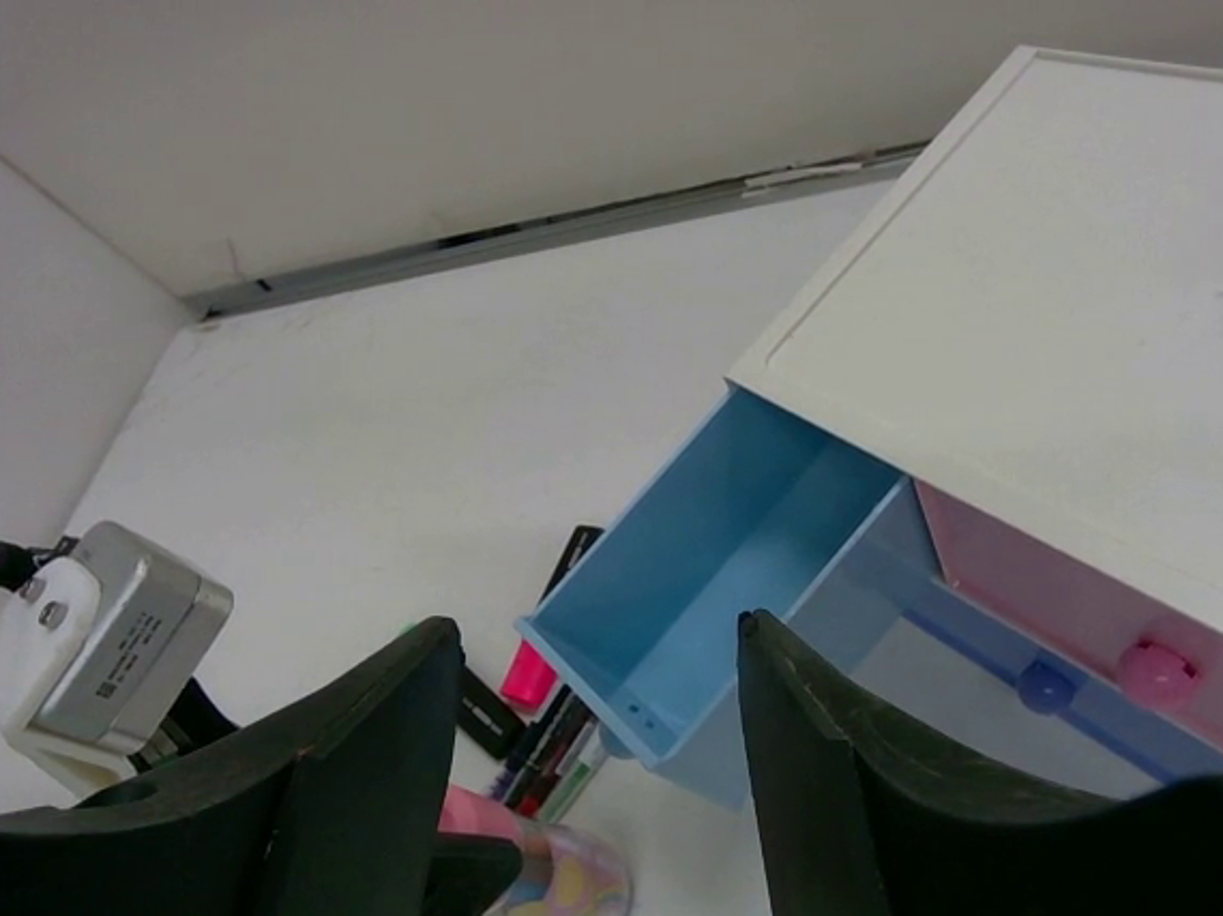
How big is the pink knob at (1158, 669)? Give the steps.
Actual size ≈ 1.7 cm
Edges: (1142, 703), (1171, 645)
Size in the image = √((1171 - 1142)² + (703 - 645)²) = 65 px
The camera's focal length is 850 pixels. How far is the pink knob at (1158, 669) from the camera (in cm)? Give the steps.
Depth = focal length × actual size / size in the image = 850 × 1.7 / 65 = 22.2 cm
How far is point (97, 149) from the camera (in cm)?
70.3
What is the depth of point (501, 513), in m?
0.532
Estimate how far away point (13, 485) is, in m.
0.731
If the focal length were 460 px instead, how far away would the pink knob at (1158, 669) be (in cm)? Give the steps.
Depth = focal length × actual size / size in the image = 460 × 1.7 / 65 = 12.0 cm
